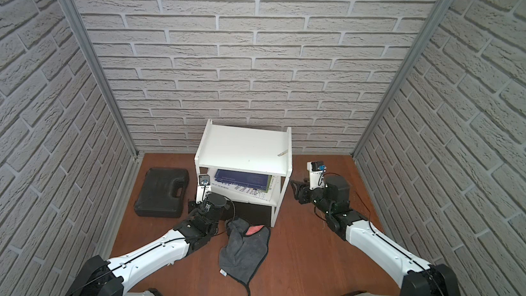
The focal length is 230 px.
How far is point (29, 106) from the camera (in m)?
0.613
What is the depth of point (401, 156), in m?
0.924
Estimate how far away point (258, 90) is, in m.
0.994
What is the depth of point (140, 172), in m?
1.142
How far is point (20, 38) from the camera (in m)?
0.584
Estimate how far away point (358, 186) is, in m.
1.103
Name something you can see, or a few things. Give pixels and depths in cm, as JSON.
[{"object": "black plastic tool case", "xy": [151, 193], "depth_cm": 100.2}]
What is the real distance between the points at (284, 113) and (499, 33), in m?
0.665
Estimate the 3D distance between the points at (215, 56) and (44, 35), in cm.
52.3
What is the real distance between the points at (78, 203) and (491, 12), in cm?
134.5
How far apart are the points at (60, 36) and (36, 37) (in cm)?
11.2
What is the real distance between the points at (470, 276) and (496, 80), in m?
0.533
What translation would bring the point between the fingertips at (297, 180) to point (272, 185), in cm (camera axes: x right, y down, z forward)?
-9.1, 1.9, 1.0
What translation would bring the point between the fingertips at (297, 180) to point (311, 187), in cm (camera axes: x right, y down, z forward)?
1.6, 1.8, -10.8
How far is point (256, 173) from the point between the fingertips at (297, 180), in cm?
22.3
